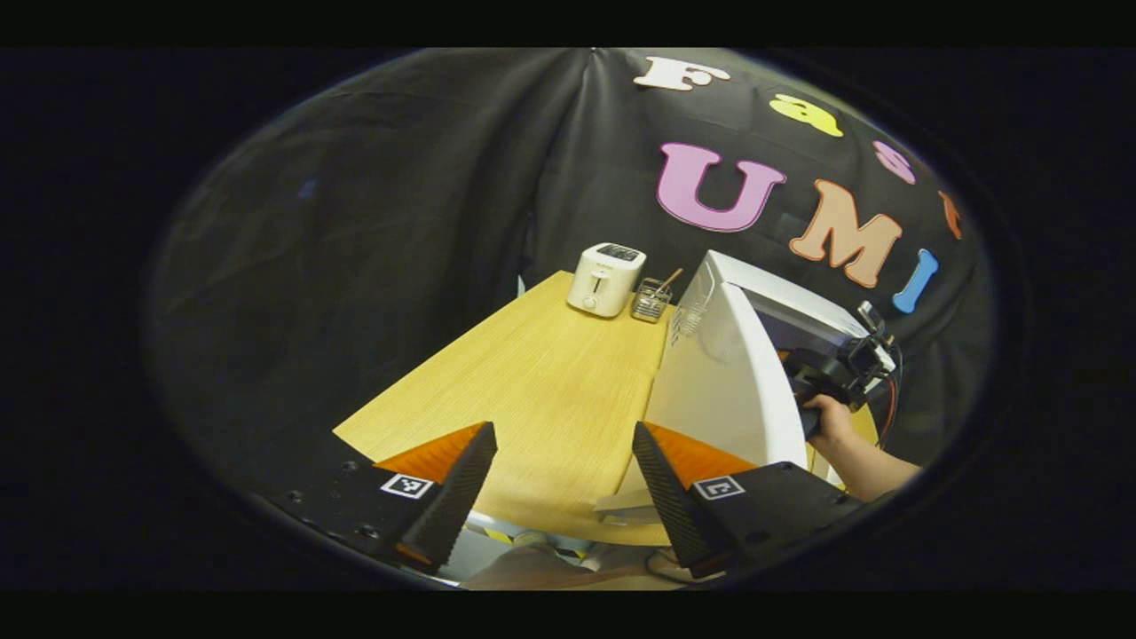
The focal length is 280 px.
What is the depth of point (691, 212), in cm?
60.9
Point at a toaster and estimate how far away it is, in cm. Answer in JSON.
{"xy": [609, 267], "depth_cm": 55.8}
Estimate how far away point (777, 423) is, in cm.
12.2
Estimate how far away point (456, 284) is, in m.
0.660
